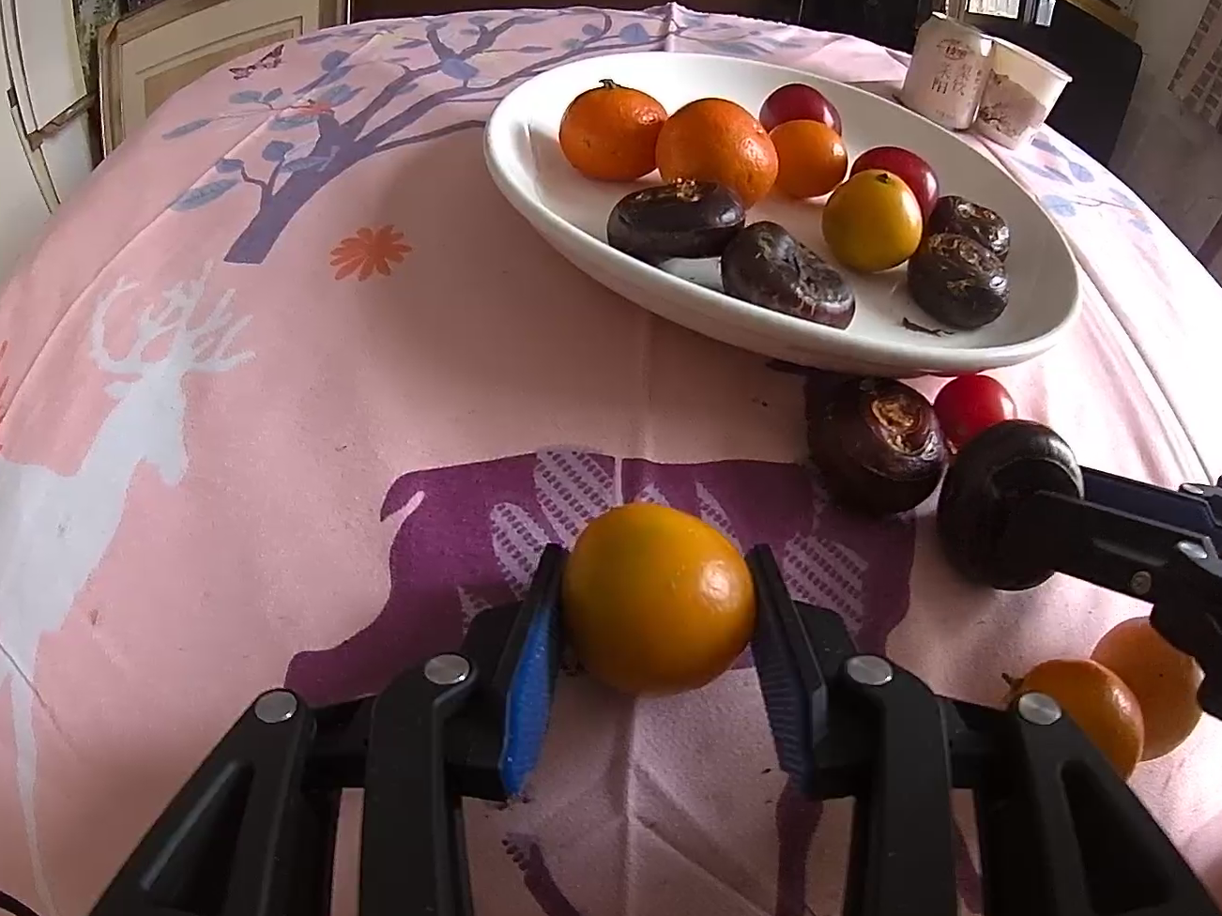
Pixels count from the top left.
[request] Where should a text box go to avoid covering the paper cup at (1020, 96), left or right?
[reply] Left
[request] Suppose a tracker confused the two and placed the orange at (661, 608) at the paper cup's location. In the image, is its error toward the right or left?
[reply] Right
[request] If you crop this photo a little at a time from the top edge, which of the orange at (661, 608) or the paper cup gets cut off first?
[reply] The paper cup
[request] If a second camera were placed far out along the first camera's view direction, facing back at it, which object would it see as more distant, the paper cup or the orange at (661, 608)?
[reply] The orange
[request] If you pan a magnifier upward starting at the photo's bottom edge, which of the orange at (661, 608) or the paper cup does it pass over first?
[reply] The orange
